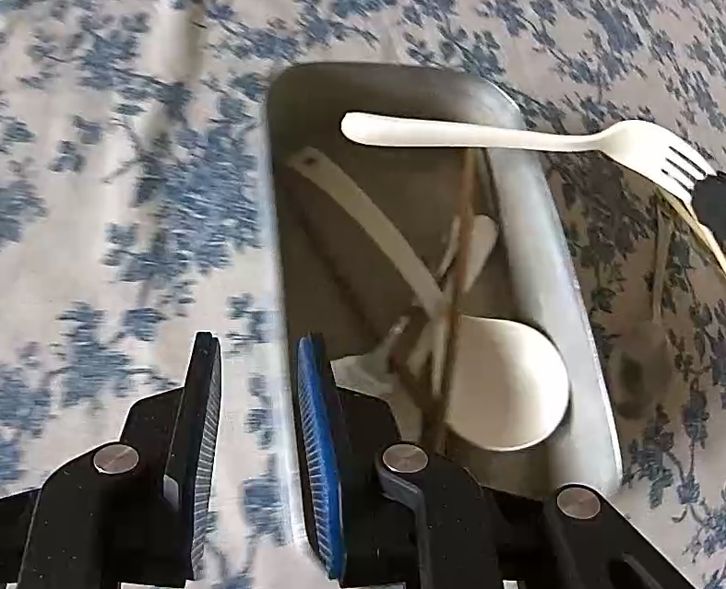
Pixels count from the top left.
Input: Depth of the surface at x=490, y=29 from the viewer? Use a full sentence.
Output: In camera coordinates, the surface at x=490, y=29 has a depth of 14.2 inches.
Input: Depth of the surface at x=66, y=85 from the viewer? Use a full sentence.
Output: In camera coordinates, the surface at x=66, y=85 has a depth of 10.3 inches.
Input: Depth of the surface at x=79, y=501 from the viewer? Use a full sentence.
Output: In camera coordinates, the surface at x=79, y=501 has a depth of 2.7 inches.
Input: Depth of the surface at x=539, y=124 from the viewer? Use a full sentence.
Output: In camera coordinates, the surface at x=539, y=124 has a depth of 13.0 inches.
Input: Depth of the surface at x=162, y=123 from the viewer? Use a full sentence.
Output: In camera coordinates, the surface at x=162, y=123 has a depth of 10.5 inches.
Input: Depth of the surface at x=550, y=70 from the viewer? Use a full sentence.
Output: In camera coordinates, the surface at x=550, y=70 has a depth of 14.1 inches.
